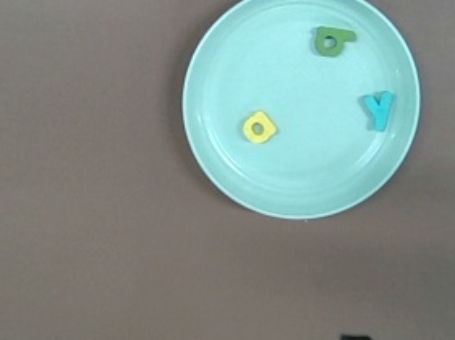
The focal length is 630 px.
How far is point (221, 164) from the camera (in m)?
0.548
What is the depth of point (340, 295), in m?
0.578
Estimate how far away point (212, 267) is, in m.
0.576
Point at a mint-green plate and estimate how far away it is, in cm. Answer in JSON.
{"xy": [256, 62], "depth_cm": 53.7}
